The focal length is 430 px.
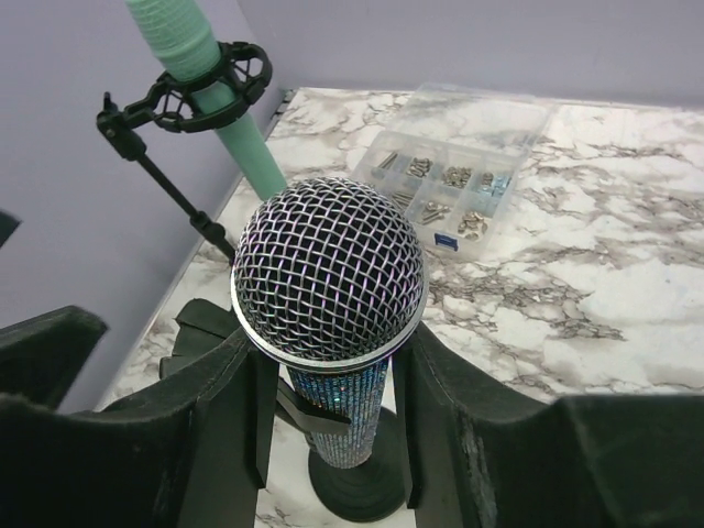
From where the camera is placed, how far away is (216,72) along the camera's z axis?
311 mm

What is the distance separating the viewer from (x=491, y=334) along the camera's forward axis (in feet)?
1.51

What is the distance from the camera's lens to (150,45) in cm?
29.1

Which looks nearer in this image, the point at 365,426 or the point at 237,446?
the point at 237,446

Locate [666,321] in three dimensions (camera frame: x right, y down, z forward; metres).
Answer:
(0.309, 0.055, 0.423)

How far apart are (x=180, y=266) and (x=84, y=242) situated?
157mm

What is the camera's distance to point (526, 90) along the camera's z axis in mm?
620

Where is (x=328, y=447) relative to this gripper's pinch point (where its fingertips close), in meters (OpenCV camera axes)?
(-0.006, 0.061, 0.043)

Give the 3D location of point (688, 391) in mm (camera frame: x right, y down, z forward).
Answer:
(305, 114, 390)

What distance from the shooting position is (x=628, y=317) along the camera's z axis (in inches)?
17.10

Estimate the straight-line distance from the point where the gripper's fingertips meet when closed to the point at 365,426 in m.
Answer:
0.05

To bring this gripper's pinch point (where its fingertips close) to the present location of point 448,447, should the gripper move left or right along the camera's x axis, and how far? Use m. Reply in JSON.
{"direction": "right", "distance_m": 0.021}

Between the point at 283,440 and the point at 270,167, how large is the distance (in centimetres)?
28.5

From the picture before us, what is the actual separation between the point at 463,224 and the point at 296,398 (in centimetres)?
41.9

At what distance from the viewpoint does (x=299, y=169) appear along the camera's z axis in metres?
0.66

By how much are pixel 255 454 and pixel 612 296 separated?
0.45 m

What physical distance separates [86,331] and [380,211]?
0.290 feet

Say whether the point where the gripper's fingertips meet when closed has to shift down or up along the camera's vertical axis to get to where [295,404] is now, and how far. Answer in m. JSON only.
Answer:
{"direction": "down", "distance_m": 0.031}

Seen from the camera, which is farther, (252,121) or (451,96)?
(451,96)

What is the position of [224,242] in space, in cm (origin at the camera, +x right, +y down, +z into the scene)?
(-14.0, -2.6, 46.5)

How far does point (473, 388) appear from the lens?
0.08 m

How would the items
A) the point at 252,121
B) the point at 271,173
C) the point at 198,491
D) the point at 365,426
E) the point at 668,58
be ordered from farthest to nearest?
1. the point at 668,58
2. the point at 271,173
3. the point at 252,121
4. the point at 365,426
5. the point at 198,491

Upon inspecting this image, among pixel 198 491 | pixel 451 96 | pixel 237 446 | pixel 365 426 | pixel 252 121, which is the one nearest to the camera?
pixel 198 491

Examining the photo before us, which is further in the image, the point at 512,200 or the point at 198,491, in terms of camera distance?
the point at 512,200

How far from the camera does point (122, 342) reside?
0.60 m

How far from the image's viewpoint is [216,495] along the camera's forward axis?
79 mm

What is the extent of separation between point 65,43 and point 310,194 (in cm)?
52.2
